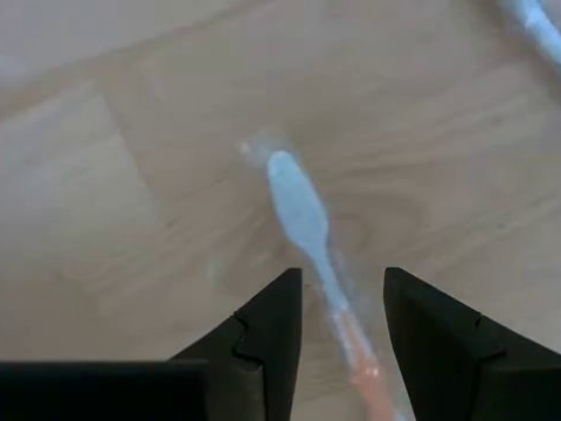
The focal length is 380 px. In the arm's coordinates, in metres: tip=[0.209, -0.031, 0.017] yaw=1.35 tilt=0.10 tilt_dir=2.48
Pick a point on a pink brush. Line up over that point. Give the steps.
Pink brush: at (310, 239)
Where the gripper would land: (331, 246)
Gap right in the image ≈ -0.008 m
Gap up in the image ≈ 0.002 m
Image right, in the arm's axes = (cos(yaw), sin(yaw)) = (cos(1.35), sin(1.35)) = (0.219, 0.976)
Image up, in the arm's axes = (-sin(yaw), cos(yaw)) = (-0.976, 0.219)
Move = gap right · image right + gap up · image up = -0.008 · (0.219, 0.976) + 0.002 · (-0.976, 0.219) = (-0.004, -0.007) m
New position = tip + move = (0.209, -0.031) + (-0.004, -0.007) = (0.205, -0.038) m
Length of the move = √((-0.004)² + (-0.007)²) = 0.008 m
Lined up before moving (within 0.02 m)? 0.008 < 0.02, so yes
